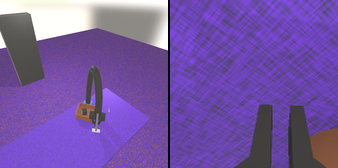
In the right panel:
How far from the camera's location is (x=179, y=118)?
0.174 metres

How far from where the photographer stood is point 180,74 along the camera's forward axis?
5.84 inches

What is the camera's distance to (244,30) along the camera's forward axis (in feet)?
0.414

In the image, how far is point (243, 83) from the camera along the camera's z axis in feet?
0.490

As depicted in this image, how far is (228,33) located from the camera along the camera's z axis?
128mm

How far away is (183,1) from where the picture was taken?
0.390 feet
